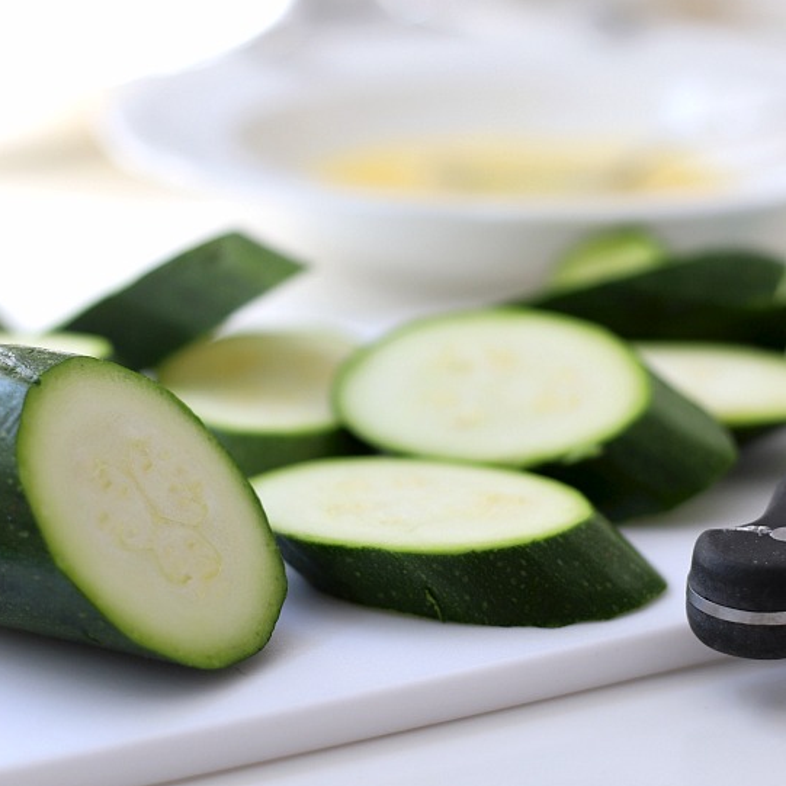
dist the yellow egg mixture at pixel (517,169) to the sliced zucchini round at pixel (455,541)? Give it in centimeters. Leave out the unit.

26.7

If I drew a straight line from point (34,54) to point (288,686), how long would it be? Give it in centimeters. Leave out the unit.

35.8

Assess if the yellow egg mixture is at a larger distance from the camera than point (233,596). True or false?

true

Could you check if the sliced zucchini round at pixel (455,541) is closer to the camera than 20 cm? True or false?

false

am i right that point (34,54) is further from camera than point (79,695)
True or false?

true

